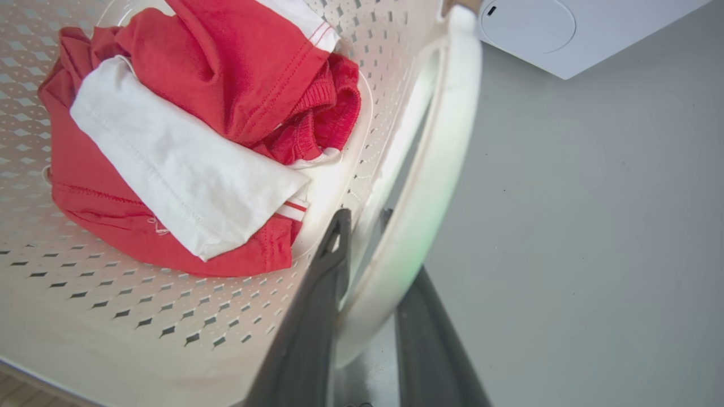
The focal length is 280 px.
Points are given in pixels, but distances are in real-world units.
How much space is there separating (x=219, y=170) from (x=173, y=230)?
0.048 meters

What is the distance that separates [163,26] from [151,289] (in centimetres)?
18.2

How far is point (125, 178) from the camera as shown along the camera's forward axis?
17.4 cm

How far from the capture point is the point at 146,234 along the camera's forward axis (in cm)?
18.7

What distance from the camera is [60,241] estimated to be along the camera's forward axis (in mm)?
177

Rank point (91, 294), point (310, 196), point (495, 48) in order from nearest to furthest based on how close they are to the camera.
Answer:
point (91, 294) → point (310, 196) → point (495, 48)

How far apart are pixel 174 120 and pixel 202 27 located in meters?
0.071

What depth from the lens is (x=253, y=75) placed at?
0.644ft

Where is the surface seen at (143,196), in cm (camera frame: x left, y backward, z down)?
(13.9, -17.5, -0.2)

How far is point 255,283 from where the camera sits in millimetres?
206

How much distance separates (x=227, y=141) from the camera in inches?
7.58

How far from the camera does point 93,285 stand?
0.163 meters

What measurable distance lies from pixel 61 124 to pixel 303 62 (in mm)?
176

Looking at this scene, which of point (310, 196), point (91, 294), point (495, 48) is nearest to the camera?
point (91, 294)

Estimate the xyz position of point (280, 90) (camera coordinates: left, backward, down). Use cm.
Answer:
(5.6, -19.8, -7.9)

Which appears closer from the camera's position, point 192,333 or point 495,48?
point 192,333

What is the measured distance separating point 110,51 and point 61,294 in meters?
0.170

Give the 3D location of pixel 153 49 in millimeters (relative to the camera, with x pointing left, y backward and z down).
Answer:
(139, -181, -102)

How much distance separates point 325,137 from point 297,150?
0.085 feet

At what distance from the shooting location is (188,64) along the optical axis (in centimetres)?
18.5

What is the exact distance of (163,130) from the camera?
0.583ft

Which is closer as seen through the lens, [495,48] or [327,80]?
[327,80]

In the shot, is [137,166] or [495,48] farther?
[495,48]
